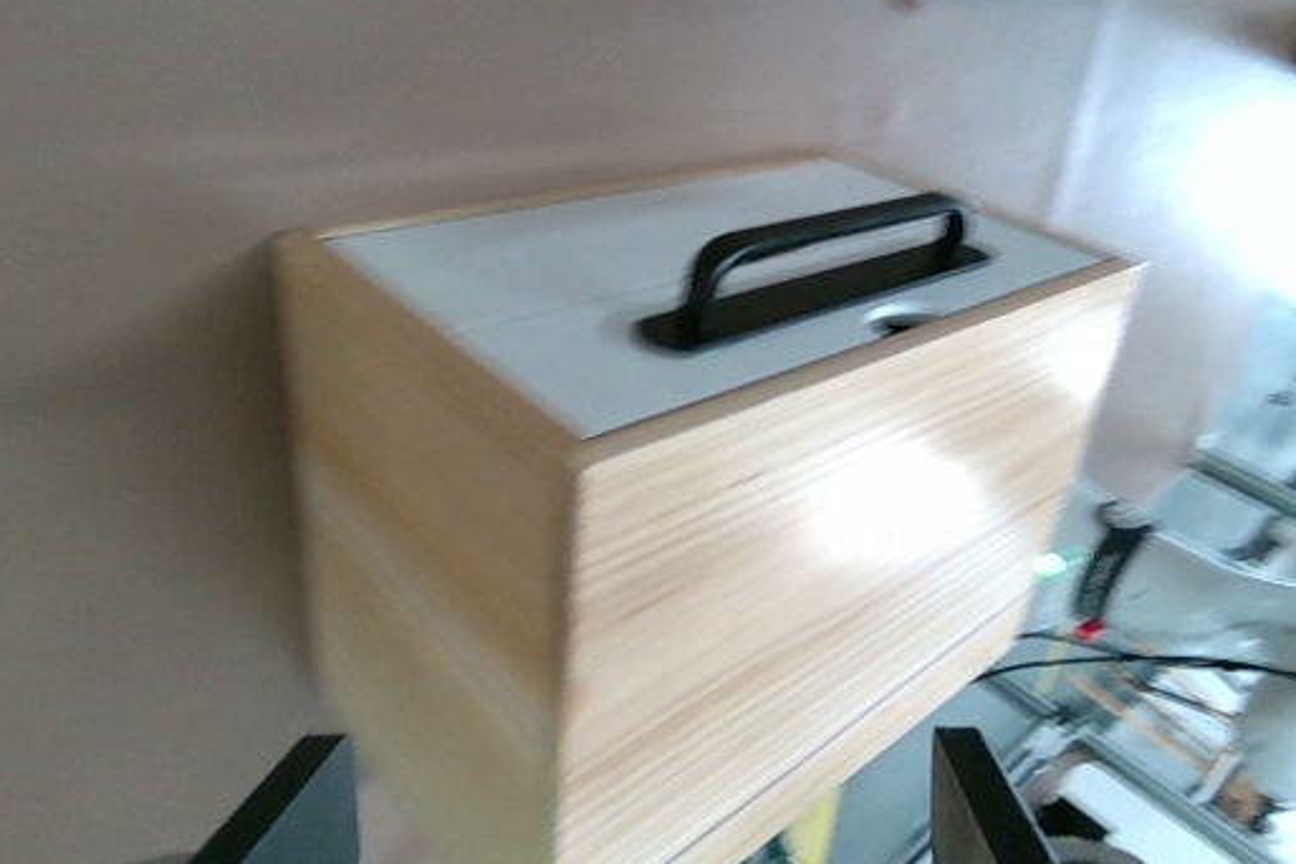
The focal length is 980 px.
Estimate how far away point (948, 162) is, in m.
0.71
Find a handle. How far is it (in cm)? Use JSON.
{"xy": [711, 319], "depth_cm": 35.1}
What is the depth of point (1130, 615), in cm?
91.7
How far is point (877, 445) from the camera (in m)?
0.37
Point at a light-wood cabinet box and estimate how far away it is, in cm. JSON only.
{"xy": [637, 594], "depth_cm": 31.0}
